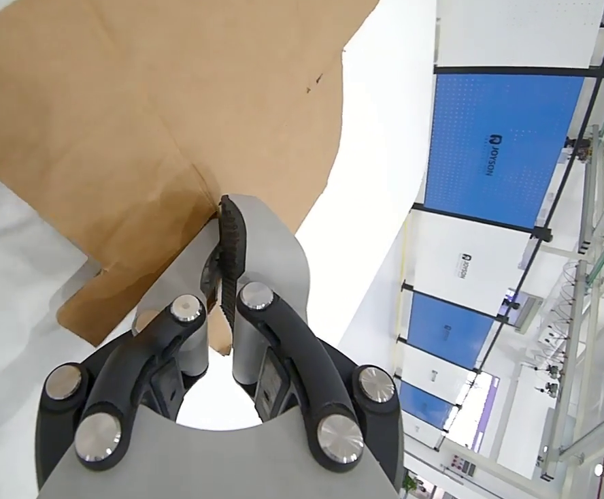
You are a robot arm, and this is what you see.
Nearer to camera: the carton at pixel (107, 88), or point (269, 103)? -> the carton at pixel (107, 88)
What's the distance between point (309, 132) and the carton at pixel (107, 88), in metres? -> 0.124 m
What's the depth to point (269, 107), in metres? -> 0.152 m
